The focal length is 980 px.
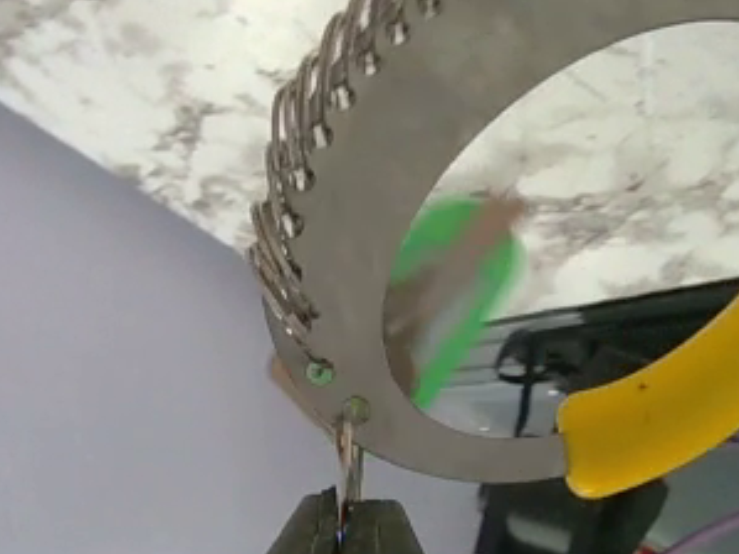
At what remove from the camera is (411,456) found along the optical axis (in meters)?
0.156

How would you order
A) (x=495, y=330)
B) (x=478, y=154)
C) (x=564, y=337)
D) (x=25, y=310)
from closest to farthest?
1. (x=478, y=154)
2. (x=564, y=337)
3. (x=495, y=330)
4. (x=25, y=310)

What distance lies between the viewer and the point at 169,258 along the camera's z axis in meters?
0.752

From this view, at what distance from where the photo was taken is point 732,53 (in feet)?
1.101

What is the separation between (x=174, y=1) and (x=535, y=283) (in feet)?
0.798

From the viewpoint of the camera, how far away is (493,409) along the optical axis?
0.786 meters

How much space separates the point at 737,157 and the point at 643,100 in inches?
1.74

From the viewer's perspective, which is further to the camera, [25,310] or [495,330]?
[25,310]

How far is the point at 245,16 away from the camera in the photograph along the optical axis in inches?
17.65

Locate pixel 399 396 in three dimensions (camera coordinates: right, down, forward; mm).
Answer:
(5, 19, 150)

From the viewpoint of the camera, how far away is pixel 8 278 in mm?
697

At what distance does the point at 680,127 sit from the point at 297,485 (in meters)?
0.490

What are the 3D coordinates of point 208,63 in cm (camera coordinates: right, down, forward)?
(-7.9, -10.4, 50.0)

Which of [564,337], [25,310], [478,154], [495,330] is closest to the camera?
[478,154]

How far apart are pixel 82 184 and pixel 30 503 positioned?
0.767ft

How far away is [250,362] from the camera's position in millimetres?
772

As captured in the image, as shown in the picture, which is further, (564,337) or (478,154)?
(564,337)

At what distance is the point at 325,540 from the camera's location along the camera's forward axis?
0.385ft

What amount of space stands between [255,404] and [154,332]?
0.098 meters

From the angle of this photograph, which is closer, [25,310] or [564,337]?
[564,337]

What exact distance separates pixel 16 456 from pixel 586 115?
47.9cm

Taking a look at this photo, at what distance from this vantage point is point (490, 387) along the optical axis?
2.420ft

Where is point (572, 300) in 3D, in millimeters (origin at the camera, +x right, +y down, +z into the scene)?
(116, 14, 557)
